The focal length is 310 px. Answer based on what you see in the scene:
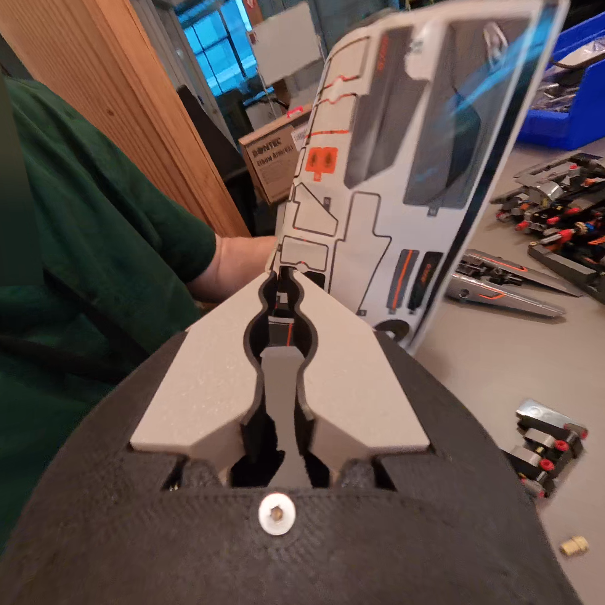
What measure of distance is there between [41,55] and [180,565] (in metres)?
0.777

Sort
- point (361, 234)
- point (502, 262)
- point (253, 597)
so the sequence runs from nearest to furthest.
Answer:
point (253, 597), point (361, 234), point (502, 262)

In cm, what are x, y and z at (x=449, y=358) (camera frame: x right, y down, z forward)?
(12.8, 5.0, 28.2)

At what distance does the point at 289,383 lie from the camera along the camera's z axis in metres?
0.324

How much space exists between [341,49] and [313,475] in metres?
0.268

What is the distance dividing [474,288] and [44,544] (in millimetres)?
340

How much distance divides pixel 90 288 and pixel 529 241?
1.454 ft

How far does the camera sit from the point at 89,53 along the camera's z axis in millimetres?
495

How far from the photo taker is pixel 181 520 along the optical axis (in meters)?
0.047

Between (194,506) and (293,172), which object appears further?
(293,172)

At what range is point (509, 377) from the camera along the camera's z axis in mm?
253

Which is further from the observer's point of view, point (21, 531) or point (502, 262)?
point (502, 262)

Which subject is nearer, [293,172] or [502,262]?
[502,262]

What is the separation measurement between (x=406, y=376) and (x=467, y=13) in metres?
0.124

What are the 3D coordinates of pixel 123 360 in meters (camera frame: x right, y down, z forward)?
(-0.158, 0.051, 0.258)

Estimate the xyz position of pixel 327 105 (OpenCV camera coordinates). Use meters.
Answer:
(0.010, -0.085, 0.133)

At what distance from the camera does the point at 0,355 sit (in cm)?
18.2

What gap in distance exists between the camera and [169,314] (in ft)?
1.028

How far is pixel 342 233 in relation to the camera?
13.6 centimetres

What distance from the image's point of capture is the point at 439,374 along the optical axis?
274 millimetres

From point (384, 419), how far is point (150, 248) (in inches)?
12.52

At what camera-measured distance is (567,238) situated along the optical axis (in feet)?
1.024

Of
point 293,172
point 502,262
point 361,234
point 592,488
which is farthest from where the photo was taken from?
point 293,172
